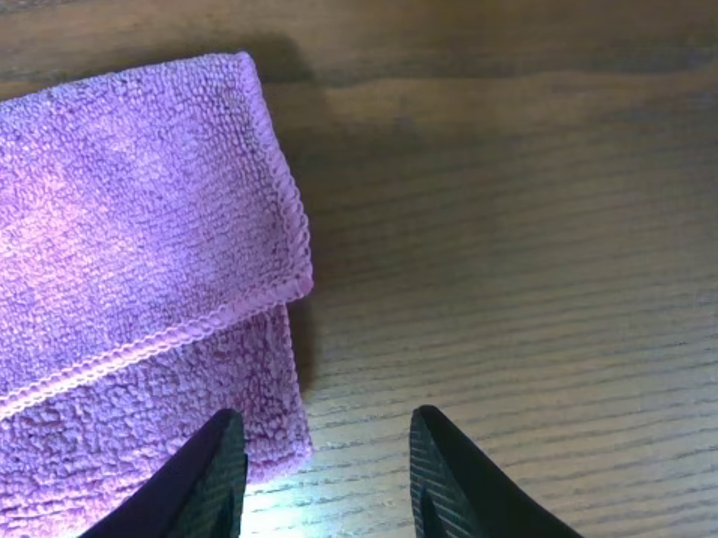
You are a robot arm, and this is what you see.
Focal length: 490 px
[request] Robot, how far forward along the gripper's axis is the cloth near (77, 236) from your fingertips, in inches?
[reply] ~1.6 in.
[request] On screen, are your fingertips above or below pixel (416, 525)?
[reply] Above.
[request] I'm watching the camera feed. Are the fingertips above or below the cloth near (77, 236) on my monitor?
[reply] Below.
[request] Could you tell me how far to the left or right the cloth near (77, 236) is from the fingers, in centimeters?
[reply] Left 6.1 cm.
